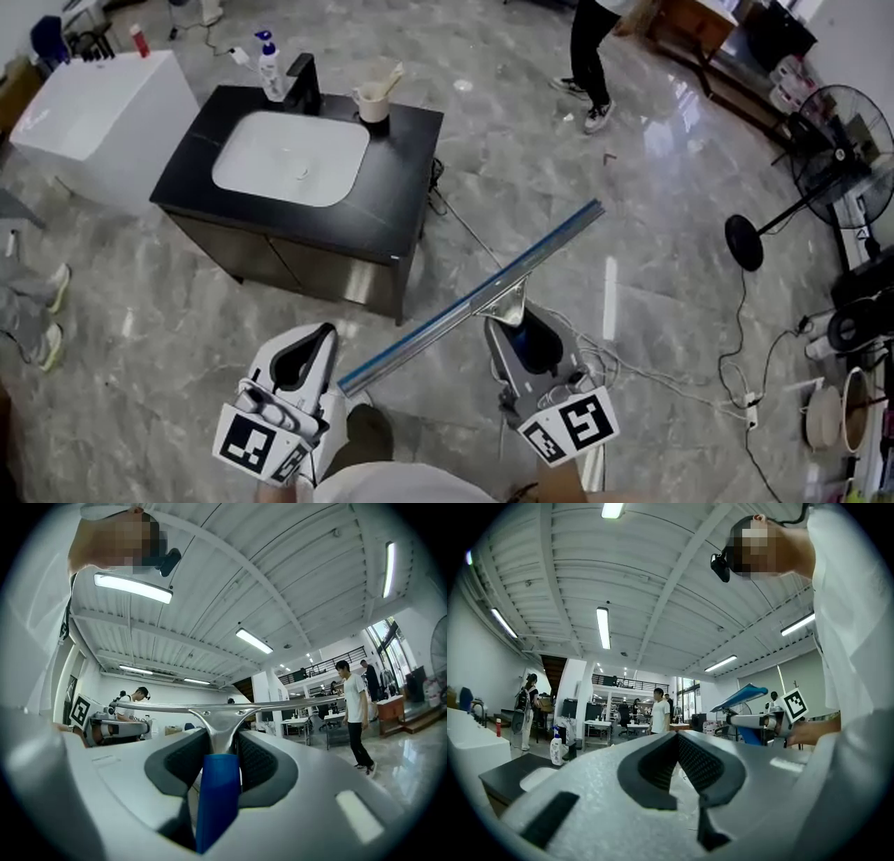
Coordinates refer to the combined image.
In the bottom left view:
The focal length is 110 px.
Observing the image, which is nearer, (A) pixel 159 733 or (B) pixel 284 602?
(B) pixel 284 602

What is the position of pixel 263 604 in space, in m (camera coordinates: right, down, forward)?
(0.699, -1.329, 1.571)

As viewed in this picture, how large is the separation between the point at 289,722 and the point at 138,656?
16.351ft

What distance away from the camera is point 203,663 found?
3.64 m

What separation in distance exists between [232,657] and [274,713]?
2.17 metres

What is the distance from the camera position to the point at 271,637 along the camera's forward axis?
244.0cm

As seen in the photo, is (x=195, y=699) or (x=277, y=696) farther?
(x=195, y=699)

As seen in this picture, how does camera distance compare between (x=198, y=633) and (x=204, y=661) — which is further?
(x=204, y=661)

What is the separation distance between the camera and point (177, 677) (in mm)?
4277

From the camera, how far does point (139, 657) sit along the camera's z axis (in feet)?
9.53

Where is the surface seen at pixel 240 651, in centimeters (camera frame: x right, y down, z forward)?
(46.1, -82.7, 300.0)

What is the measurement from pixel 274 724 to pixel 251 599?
10.537 ft

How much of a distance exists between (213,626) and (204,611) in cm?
40.4

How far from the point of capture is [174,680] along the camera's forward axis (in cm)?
455.8

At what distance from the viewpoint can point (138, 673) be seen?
377.4cm

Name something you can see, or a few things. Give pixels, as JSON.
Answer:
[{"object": "blue handle", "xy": [217, 797]}]

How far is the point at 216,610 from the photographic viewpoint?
66.88 inches

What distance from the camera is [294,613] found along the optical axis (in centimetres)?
170.0
